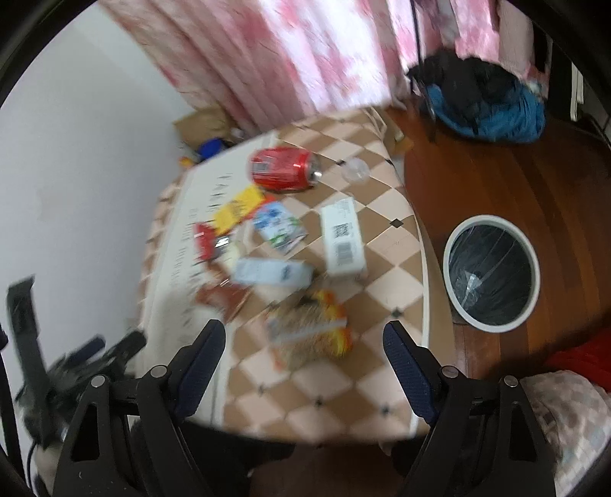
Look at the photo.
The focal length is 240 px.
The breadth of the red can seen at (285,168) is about 11.1 centimeters.
